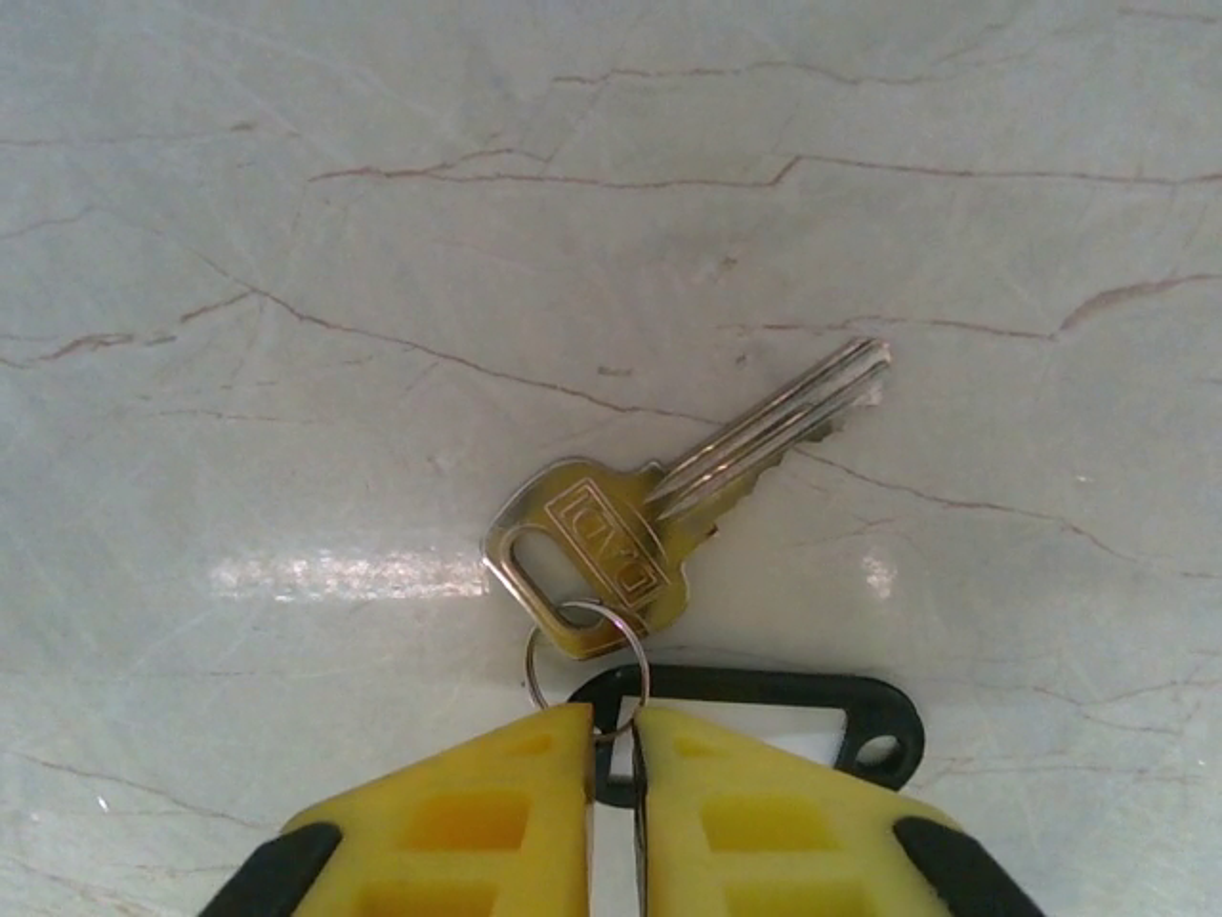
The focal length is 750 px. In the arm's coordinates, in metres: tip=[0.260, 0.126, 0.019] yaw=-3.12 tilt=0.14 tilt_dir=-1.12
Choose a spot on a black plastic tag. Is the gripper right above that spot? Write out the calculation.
Black plastic tag: at (764, 717)
Spot straight below the gripper: (617, 705)
Gap right in the image ≈ 0.019 m
Gap up in the image ≈ -0.003 m
Image right, in the arm's axes = (cos(yaw), sin(yaw)) = (cos(-3.12), sin(-3.12)) = (-1.000, -0.022)
Image up, in the arm's axes = (-sin(yaw), cos(yaw)) = (0.022, -1.000)
Move = gap right × image right + gap up × image up = 0.019 × (-1.000, -0.022) + (-0.003) × (0.022, -1.000) = (-0.019, 0.003) m
Target = tip + move = (0.260, 0.126) + (-0.019, 0.003) = (0.241, 0.129) m
Length of the move = √((-0.019)² + 0.003²) = 0.019 m
Lined up (within 0.02 m)? 0.019 < 0.02, so yes
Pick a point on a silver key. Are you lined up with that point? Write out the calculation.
Silver key: at (669, 505)
Spot straight below the gripper: (617, 705)
Gap right in the image ≈ 0.006 m
Gap up in the image ≈ 0.029 m
Image right, in the arm's axes = (cos(yaw), sin(yaw)) = (cos(-3.12), sin(-3.12)) = (-1.000, -0.022)
Image up, in the arm's axes = (-sin(yaw), cos(yaw)) = (0.022, -1.000)
Move = gap right × image right + gap up × image up = 0.006 × (-1.000, -0.022) + 0.029 × (0.022, -1.000) = (-0.005, -0.029) m
Target = tip + move = (0.260, 0.126) + (-0.005, -0.029) = (0.255, 0.097) m
Length of the move = √((-0.005)² + (-0.029)²) = 0.029 m
Lined up (within 0.02 m)? 0.029 ≥ 0.02, so no
